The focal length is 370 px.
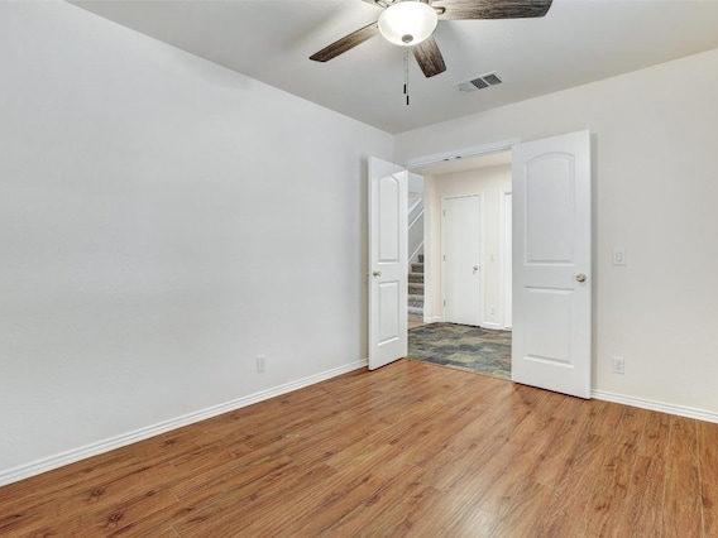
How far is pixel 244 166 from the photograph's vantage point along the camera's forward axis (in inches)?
111

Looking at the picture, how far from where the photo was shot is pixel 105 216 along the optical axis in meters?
2.18

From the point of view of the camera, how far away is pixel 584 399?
2891 mm

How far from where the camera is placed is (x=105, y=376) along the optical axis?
218 centimetres

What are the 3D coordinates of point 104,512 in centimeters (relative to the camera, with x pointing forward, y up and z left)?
(167, -110, 115)

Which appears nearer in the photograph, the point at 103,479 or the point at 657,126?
the point at 103,479

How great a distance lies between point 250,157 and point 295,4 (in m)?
1.14

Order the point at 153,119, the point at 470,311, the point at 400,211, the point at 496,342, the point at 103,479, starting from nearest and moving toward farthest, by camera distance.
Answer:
1. the point at 103,479
2. the point at 153,119
3. the point at 400,211
4. the point at 496,342
5. the point at 470,311

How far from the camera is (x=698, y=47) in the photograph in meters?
2.42

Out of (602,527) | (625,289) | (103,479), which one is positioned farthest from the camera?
(625,289)

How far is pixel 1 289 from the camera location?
187 centimetres

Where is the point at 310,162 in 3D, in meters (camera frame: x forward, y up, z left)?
(3.30, 0.96, 0.44)

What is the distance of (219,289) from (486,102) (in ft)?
9.15

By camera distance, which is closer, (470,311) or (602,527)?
(602,527)

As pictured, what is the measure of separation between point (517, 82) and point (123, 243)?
121 inches

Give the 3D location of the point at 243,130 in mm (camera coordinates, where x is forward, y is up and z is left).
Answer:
(2819, 1064, 888)

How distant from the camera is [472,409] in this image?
271 centimetres

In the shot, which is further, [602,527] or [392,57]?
[392,57]

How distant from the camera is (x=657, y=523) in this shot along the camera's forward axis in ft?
5.07

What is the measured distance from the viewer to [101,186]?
2167 millimetres

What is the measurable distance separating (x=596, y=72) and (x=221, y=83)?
2798 mm

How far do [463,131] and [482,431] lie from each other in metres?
2.74

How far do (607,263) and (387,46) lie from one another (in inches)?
91.5
